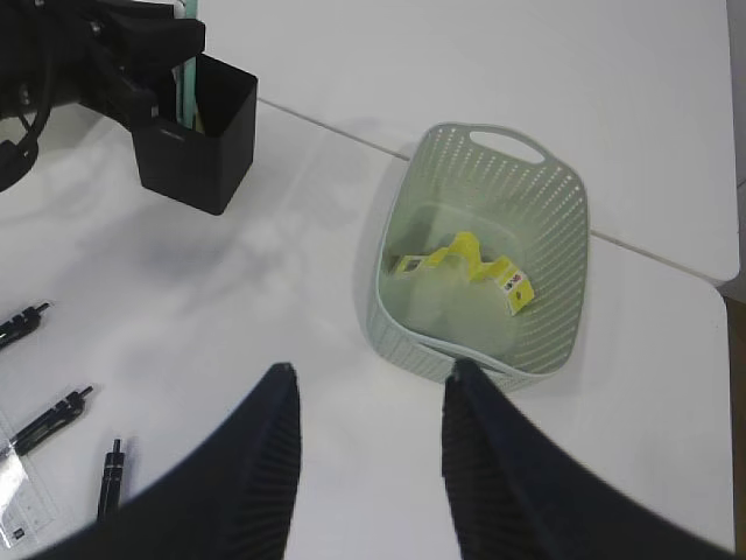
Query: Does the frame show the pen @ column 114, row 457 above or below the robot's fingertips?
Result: below
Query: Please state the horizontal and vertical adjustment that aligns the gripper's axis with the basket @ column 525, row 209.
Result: 15.1 cm to the right and 10.5 cm down
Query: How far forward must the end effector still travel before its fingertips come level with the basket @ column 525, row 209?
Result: 39.8 cm
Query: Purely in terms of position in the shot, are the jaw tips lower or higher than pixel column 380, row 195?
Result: lower
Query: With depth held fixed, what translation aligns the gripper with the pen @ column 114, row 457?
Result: 16.2 cm to the left and 19.9 cm down
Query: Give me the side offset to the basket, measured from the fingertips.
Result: 15.1 cm to the right
